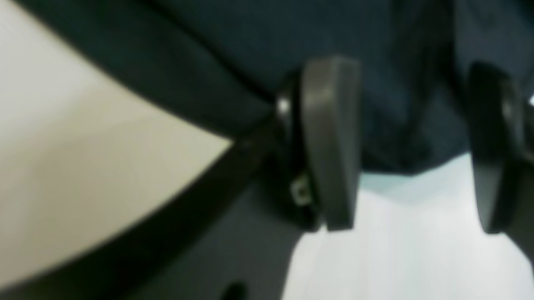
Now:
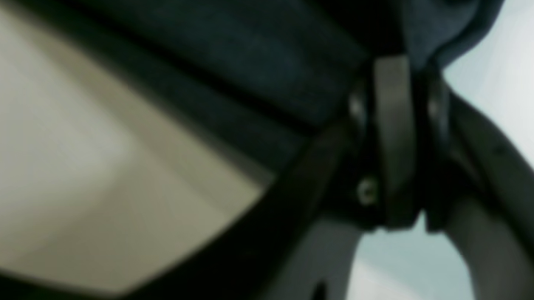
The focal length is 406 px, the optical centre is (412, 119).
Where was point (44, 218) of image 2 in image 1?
out of view
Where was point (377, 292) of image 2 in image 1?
out of view
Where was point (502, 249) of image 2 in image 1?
on the gripper
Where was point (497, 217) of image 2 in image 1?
on the gripper
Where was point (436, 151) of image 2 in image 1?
on the gripper
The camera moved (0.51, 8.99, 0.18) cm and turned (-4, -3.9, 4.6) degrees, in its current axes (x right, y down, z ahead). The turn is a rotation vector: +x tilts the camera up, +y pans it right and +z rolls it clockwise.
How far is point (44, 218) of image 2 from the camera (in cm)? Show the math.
In image 1: out of view, so can't triangulate
Depth: about 15.4 cm
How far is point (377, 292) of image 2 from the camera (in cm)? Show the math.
In image 1: out of view, so can't triangulate
Depth: about 16.2 cm
